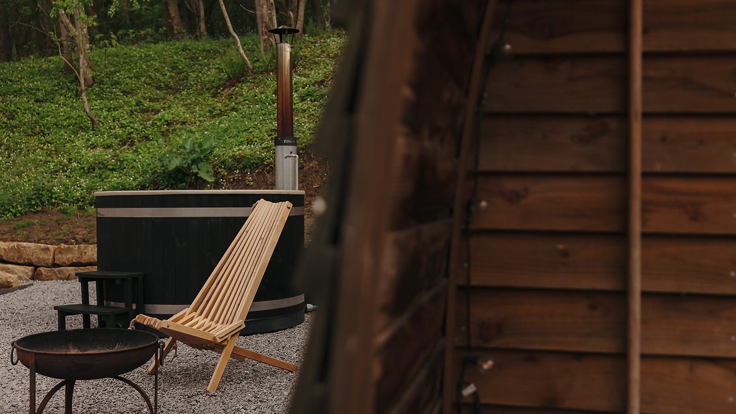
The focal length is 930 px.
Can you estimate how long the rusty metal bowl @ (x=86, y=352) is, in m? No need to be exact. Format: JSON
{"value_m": 0.7}
